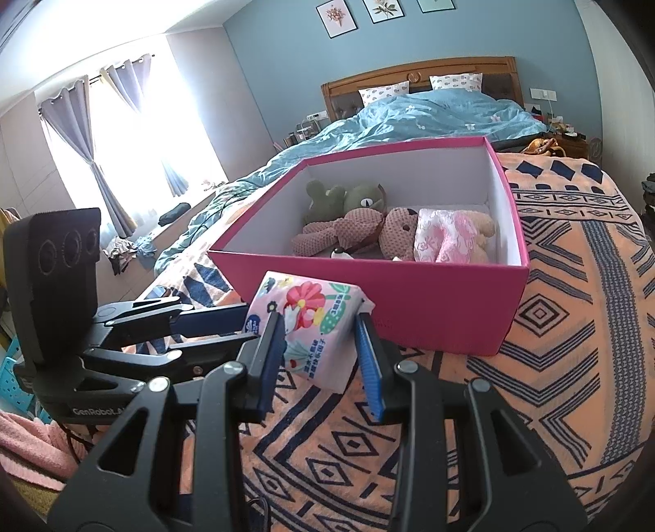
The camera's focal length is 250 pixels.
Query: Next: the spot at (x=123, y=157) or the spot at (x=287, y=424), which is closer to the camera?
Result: the spot at (x=287, y=424)
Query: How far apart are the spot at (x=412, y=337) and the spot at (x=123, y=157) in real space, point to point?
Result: I get 2.5 m.
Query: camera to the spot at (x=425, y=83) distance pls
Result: 1.5 m or so.
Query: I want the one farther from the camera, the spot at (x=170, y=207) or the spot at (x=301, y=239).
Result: the spot at (x=170, y=207)
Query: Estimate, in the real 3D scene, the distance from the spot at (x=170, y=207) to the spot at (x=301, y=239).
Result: ~2.3 m
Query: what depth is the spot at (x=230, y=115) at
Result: It's 2.3 m away.
